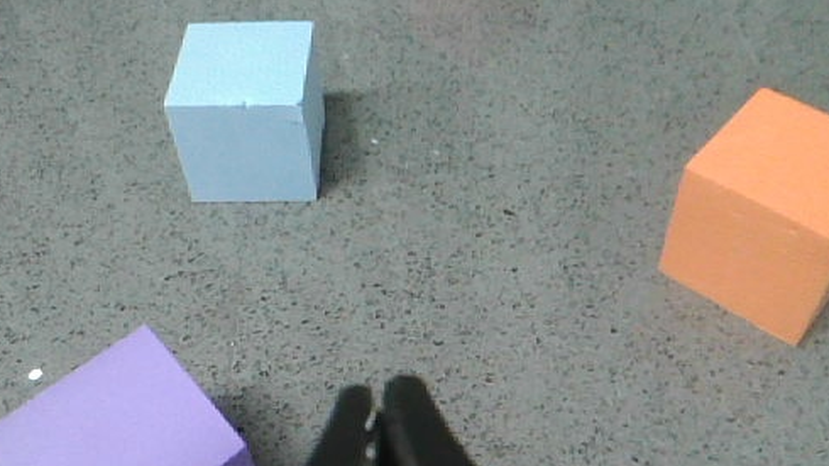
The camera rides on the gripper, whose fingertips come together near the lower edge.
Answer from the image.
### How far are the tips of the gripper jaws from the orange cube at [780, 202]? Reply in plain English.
The gap between the jaw tips and the orange cube at [780, 202] is about 22.9 cm.

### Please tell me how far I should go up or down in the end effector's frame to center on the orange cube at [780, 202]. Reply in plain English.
In gripper coordinates, the vertical correction needed to align with the orange cube at [780, 202] is 2.8 cm down.

